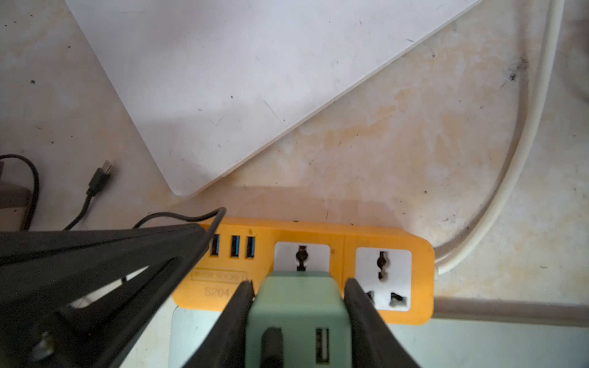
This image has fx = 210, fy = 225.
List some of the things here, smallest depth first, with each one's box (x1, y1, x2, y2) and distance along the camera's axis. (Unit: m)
1. orange power strip: [172, 218, 435, 325]; 0.128 m
2. white board: [66, 0, 480, 196]; 0.151 m
3. black USB cable: [64, 161, 112, 230]; 0.153 m

